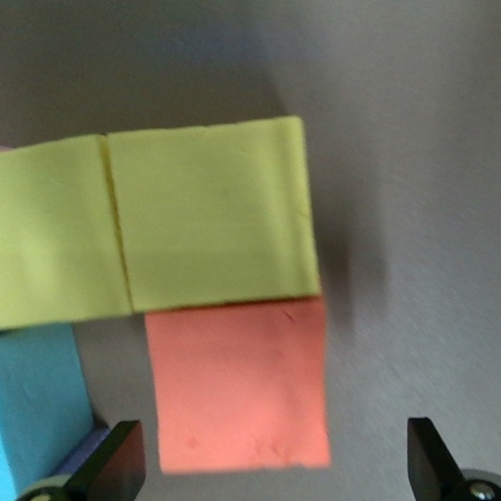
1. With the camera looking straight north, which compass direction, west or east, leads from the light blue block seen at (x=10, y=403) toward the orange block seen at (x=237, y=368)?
east
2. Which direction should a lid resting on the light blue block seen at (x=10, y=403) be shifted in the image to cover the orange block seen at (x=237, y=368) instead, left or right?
right
